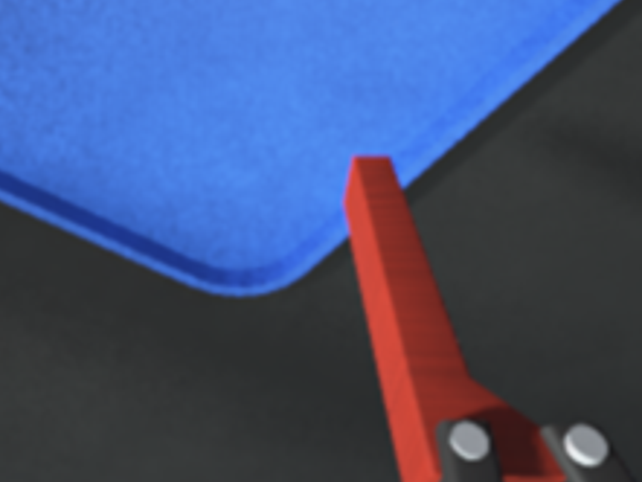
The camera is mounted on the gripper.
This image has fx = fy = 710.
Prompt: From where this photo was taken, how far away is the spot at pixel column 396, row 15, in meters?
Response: about 0.264m

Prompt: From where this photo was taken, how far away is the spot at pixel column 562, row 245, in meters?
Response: about 0.368m

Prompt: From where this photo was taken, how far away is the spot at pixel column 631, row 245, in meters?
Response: about 0.371m

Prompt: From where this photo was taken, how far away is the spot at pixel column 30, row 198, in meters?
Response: about 0.305m

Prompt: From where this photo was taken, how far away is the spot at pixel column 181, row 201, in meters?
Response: about 0.325m

